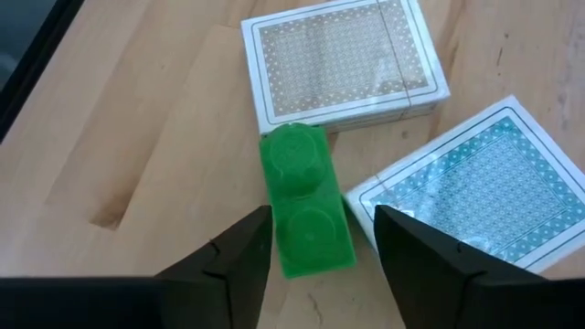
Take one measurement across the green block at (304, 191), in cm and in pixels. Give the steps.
True size: about 5.9 cm
Endpoints: (291, 124), (320, 271)
Size in pixels = sqrt((320 - 291)^2 + (271 - 124)^2) = 150 px
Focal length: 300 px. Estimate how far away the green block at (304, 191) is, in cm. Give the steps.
Distance from the camera = focal length * true size / size in pixels = 300 * 5.9 / 150 = 11.8 cm
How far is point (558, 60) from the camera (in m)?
0.15
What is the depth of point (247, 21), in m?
0.15
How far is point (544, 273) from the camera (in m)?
0.13
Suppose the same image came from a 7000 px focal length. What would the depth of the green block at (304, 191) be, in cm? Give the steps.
Distance from the camera = focal length * true size / size in pixels = 7000 * 5.9 / 150 = 275.3 cm
